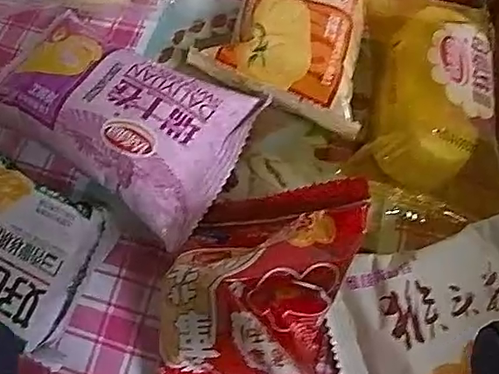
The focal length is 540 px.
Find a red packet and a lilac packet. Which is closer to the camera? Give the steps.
Red packet: at (255, 278), depth: about 13.6 cm
Lilac packet: at (163, 136), depth: about 17.5 cm
Comparison: 13.6 < 17.5
Closer: red packet
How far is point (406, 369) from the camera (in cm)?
15.8
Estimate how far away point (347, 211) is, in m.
0.149
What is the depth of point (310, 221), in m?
0.151
